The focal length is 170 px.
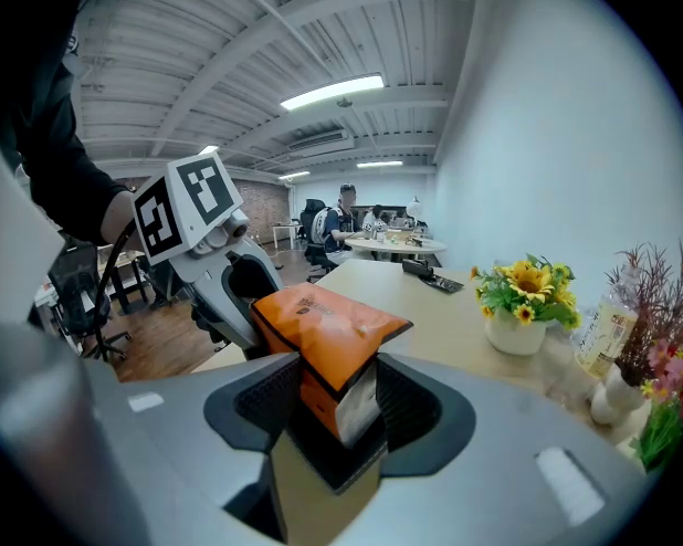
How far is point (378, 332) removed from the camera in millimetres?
98

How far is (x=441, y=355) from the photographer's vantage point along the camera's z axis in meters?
0.255

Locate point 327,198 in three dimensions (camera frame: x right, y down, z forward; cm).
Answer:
(-44.9, -244.4, 511.9)

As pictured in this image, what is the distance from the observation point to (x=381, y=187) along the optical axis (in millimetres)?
4737

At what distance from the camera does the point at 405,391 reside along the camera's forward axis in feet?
0.213

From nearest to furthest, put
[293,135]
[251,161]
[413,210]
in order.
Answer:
[413,210], [293,135], [251,161]

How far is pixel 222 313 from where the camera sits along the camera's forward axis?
4.86 inches

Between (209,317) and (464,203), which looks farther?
(464,203)

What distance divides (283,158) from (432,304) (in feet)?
17.609

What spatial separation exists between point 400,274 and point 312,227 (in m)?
1.693

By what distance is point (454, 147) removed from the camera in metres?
2.062

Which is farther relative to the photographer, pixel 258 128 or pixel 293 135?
pixel 293 135

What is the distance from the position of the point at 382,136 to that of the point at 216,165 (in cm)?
483.7

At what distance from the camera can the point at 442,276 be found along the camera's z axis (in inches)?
24.31

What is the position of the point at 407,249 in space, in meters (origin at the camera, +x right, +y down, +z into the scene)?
(0.522, -0.189, 1.255)

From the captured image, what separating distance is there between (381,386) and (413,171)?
575.7 cm

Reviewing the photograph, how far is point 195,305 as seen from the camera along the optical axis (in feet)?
0.392

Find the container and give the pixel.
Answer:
(345, 465)
